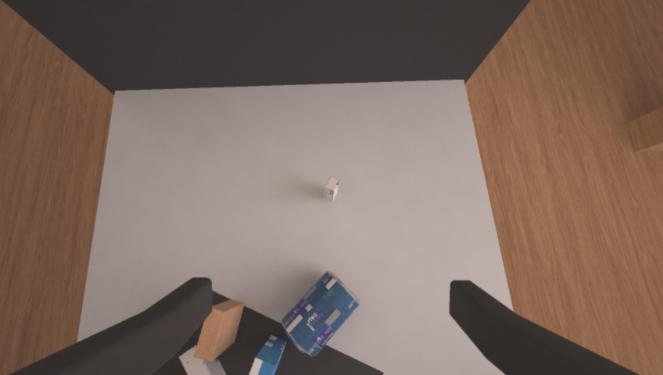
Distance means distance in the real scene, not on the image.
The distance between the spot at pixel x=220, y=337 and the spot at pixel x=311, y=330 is 12.4 cm.
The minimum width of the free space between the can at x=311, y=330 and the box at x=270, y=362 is 2.0 cm.
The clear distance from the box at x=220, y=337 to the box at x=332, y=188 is 22.6 cm.
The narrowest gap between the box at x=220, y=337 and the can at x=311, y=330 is 7.0 cm.
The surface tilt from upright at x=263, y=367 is 90°.
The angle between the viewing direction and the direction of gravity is 16°.
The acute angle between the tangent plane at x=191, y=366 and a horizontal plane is 0°.
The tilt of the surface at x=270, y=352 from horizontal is 90°.
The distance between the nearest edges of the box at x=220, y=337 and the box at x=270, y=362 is 5.3 cm.
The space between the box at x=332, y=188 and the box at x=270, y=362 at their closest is 24.6 cm.
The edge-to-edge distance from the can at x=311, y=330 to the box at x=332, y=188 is 12.3 cm.
